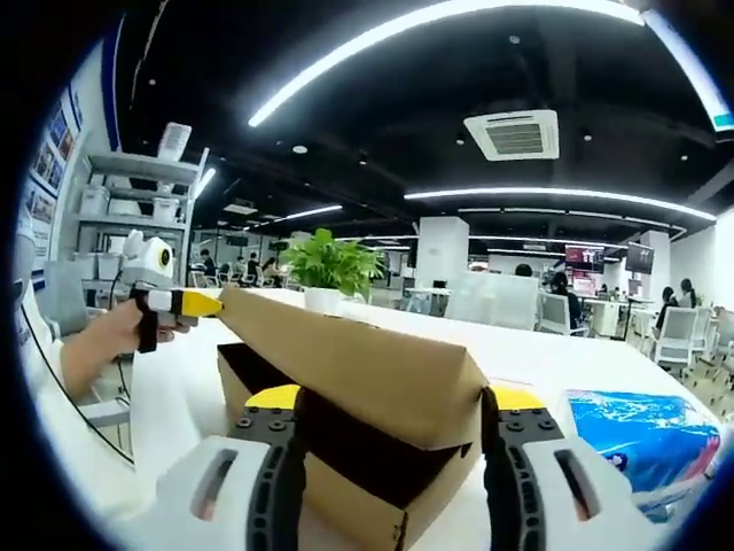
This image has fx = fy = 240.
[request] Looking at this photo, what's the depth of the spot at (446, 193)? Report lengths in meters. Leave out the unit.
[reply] 4.093
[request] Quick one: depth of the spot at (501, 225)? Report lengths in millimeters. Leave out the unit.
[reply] 5332
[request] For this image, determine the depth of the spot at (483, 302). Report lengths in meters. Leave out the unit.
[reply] 1.142
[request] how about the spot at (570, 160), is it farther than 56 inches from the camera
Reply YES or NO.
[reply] YES
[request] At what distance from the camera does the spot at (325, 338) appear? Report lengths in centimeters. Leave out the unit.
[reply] 11.3
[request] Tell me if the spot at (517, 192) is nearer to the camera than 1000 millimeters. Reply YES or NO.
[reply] NO
